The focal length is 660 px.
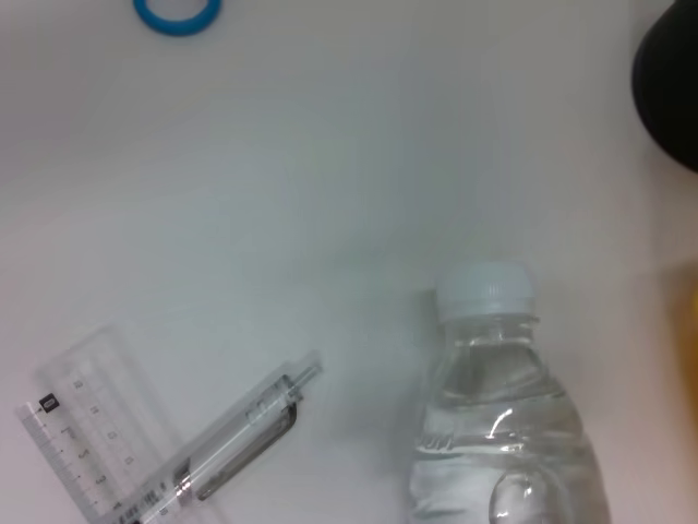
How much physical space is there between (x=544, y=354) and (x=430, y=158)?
8.7 centimetres

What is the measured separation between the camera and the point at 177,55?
0.264m

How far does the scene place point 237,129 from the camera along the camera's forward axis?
0.850ft

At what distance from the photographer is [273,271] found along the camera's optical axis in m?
0.248

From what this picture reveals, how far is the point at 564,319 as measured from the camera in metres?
0.251

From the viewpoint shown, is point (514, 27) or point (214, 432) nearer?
point (214, 432)

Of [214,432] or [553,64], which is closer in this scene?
[214,432]

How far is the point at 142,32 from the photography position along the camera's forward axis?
0.870 feet

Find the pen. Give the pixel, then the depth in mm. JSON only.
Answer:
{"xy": [235, 437], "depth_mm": 232}

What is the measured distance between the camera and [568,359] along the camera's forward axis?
9.76 inches

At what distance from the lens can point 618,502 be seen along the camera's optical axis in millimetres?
238

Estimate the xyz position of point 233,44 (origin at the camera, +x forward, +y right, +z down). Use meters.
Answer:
(0.266, -0.049, -0.088)

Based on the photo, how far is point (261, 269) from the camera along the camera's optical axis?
24.8 cm

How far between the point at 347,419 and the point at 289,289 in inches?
2.05

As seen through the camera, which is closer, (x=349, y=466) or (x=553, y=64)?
(x=349, y=466)

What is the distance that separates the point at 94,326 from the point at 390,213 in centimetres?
11.7

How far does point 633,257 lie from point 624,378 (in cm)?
4.7

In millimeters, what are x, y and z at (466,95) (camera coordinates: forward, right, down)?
(268, 44, -68)
